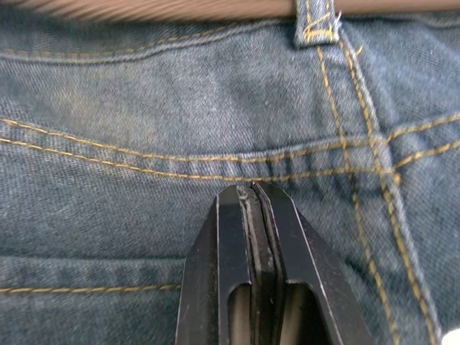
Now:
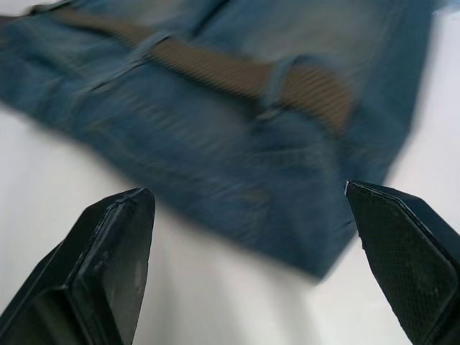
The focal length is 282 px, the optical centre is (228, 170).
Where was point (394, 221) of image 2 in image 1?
on the gripper
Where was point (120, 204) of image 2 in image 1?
on the gripper
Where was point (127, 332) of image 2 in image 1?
on the gripper
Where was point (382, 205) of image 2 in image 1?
on the gripper
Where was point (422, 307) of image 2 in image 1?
on the gripper
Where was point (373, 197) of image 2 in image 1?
on the gripper
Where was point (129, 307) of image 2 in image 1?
on the gripper
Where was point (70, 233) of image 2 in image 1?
on the gripper
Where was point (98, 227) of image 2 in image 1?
on the gripper
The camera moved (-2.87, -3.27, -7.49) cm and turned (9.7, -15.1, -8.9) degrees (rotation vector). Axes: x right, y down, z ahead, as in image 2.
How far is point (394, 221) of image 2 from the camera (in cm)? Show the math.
Same point in image 1: it moves with the camera, so can't triangulate
Estimated depth ≈ 7.4 cm
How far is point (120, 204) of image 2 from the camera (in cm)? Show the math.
Same point in image 1: it moves with the camera, so can't triangulate
Estimated depth ≈ 7.5 cm
